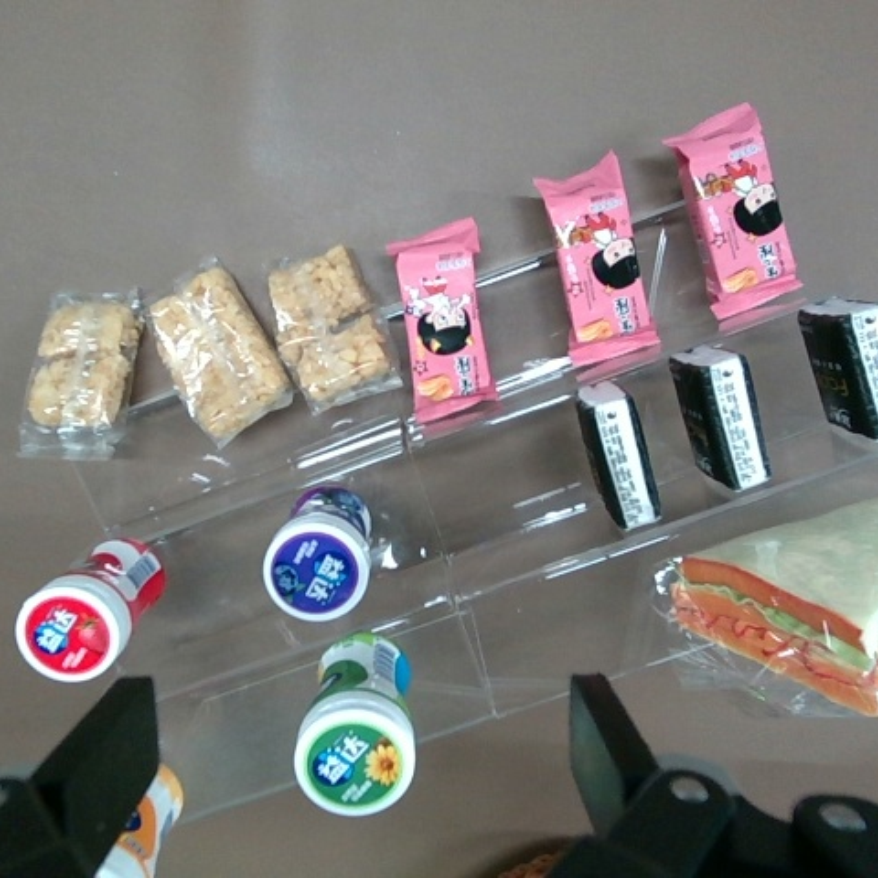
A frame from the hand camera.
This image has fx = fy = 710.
(1) Seen from the camera, does reaching the wrapped sandwich from its right put the hand between the purple-lidded jar and the wrapped sandwich?
Solution: no
(2) If every pixel's x is replaced by image width minus x, does the purple-lidded jar then sit to the right or left of the wrapped sandwich?
Solution: right
